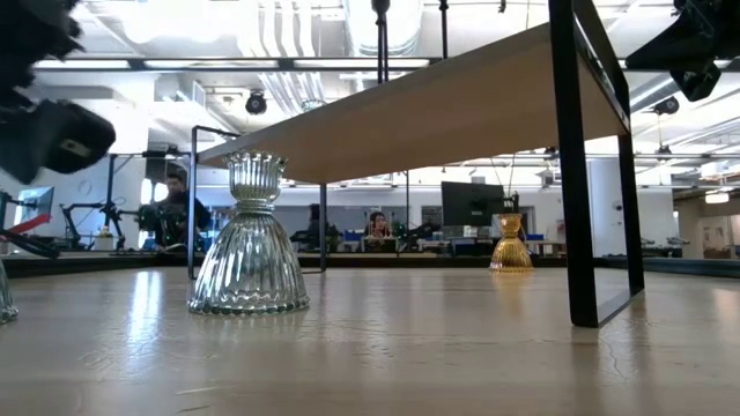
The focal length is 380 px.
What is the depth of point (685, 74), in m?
0.50
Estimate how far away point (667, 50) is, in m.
0.42
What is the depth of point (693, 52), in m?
0.41
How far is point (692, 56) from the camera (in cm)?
42.7
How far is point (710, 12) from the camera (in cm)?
39.3
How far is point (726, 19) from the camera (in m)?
0.38
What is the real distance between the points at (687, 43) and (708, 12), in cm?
3.2
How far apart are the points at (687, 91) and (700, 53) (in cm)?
7.9
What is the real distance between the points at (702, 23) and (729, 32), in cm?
2.8
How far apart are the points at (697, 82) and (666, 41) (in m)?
0.11
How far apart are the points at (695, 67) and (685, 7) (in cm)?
6.7
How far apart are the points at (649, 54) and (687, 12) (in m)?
0.05
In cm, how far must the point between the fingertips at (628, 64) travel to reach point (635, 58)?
0.9
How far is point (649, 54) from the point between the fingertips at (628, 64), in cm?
2.1
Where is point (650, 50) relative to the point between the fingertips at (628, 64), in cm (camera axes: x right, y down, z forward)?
1.4, -0.9, -1.7
